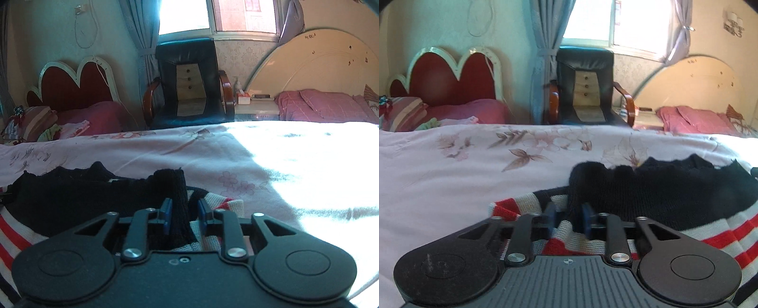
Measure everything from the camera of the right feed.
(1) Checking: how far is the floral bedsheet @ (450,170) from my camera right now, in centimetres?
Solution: About 19.3 centimetres.
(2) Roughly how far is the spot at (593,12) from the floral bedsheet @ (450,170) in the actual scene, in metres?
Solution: Somewhere around 1.536 metres.
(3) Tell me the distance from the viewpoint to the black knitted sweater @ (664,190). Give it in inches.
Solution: Approximately 6.0 inches.
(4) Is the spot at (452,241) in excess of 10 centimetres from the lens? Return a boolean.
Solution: false
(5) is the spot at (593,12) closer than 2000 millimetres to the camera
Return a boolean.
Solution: true
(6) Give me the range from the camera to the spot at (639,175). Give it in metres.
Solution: Its depth is about 0.171 metres.
